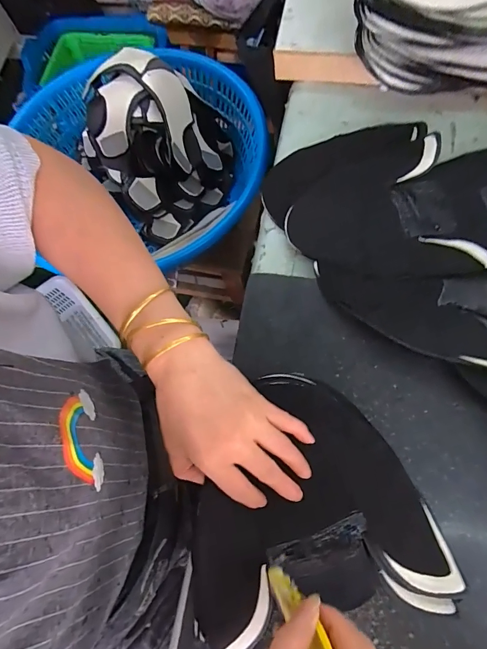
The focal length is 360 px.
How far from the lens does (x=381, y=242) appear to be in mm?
396

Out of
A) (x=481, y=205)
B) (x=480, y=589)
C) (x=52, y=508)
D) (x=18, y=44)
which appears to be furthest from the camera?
(x=18, y=44)

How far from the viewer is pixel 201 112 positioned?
831 millimetres

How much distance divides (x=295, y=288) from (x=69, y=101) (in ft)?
2.591

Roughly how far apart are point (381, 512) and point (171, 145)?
0.666 meters

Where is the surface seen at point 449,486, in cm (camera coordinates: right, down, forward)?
(18.5, 14.7, 29.3)

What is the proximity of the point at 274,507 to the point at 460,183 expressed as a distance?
16.67 inches

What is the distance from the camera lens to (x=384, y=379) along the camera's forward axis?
33.6 cm

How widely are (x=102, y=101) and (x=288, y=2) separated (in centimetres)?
36.9

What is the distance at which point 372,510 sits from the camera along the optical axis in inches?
10.93

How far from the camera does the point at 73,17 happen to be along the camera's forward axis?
5.578 feet

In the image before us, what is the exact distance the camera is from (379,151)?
46.2 cm

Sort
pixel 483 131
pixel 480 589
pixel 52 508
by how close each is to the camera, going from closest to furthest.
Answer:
pixel 52 508
pixel 480 589
pixel 483 131

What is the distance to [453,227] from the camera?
41.0 cm

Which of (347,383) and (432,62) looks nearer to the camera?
(347,383)

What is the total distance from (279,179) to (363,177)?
0.336 feet

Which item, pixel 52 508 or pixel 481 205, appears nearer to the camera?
pixel 52 508

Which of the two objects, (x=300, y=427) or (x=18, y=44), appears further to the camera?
(x=18, y=44)

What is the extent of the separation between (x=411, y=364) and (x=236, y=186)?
2.031ft

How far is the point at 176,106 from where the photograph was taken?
28.46 inches

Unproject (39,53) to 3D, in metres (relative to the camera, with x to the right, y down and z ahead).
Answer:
(-0.827, -1.100, 1.710)

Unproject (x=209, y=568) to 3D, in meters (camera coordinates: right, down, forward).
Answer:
(-0.027, 0.209, 0.287)

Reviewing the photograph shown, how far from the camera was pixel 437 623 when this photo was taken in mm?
257
